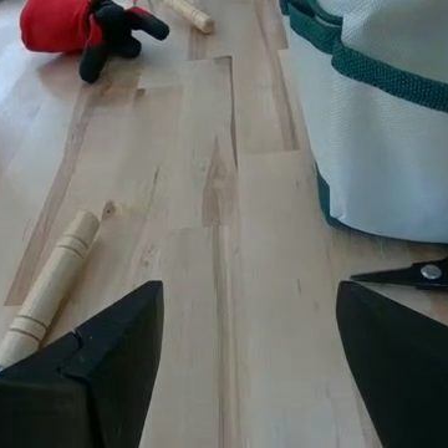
Q1. Relative to the wooden handle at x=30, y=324, is a leftward gripper move in the camera view a move toward or away from it?
A1. toward

Q2. If the camera pans steadily, which direction, left or right, keeps the wooden handle in view the longest?
A2. left

